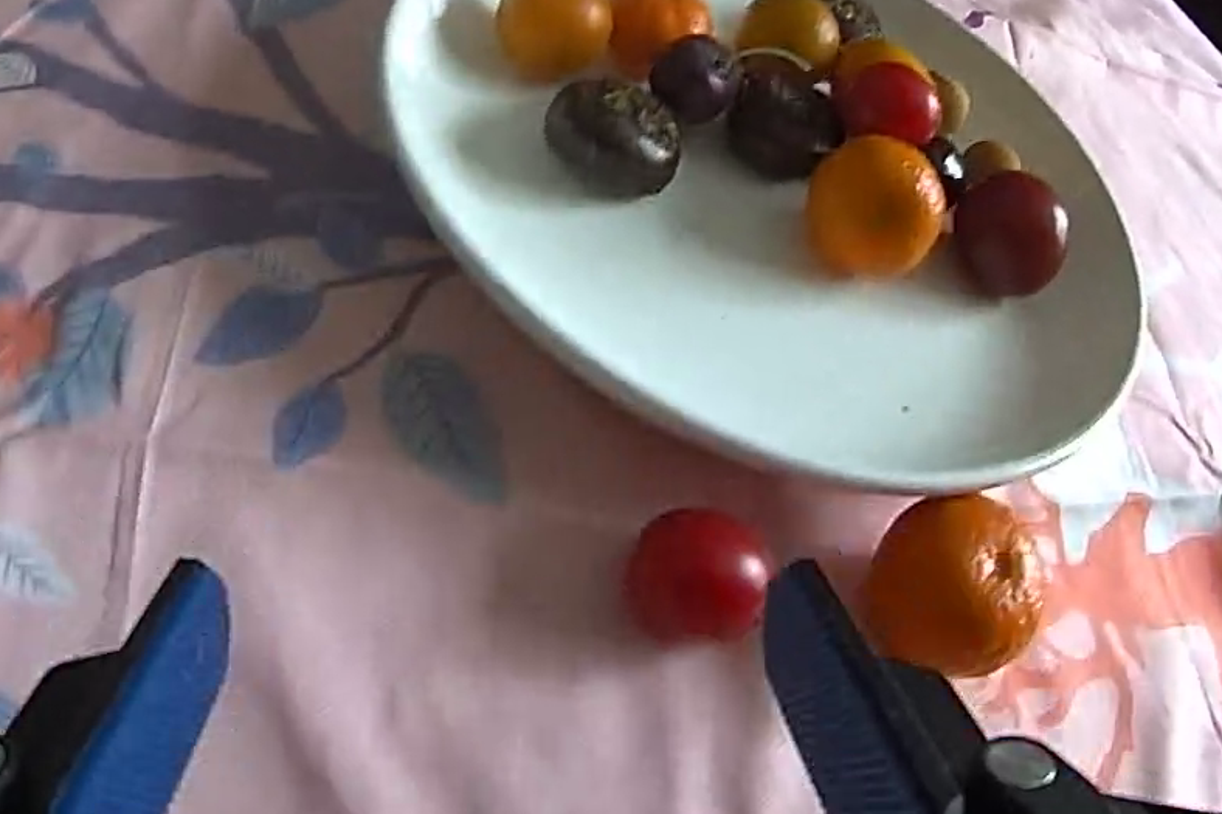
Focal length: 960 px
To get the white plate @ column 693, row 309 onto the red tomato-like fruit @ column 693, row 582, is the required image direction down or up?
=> down
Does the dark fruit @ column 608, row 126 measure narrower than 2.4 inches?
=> yes
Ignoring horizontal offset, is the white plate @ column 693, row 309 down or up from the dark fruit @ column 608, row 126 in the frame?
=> down
